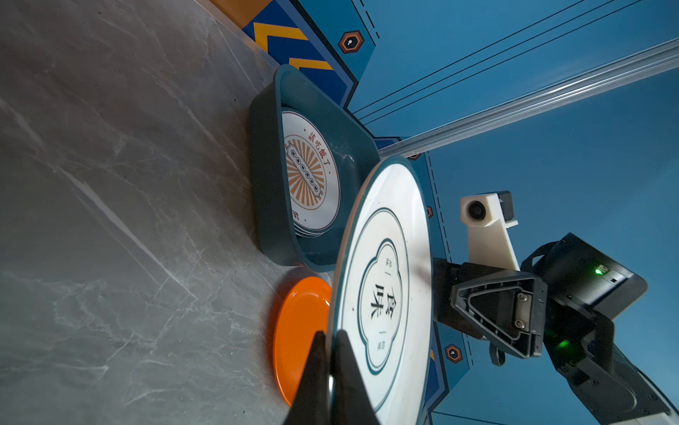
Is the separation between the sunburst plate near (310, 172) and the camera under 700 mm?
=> Yes
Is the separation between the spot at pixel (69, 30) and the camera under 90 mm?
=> No
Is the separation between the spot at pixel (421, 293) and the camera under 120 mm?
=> No
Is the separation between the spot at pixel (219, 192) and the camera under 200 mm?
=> No
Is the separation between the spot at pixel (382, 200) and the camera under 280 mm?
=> Yes
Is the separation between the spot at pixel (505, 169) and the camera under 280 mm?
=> No
